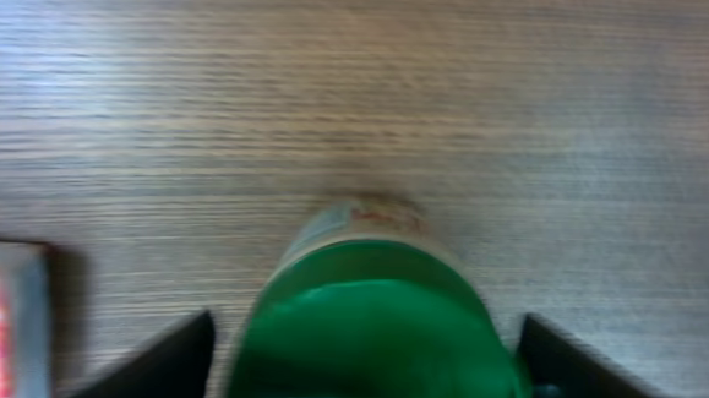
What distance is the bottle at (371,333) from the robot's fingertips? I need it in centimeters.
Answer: 1.7 centimeters.
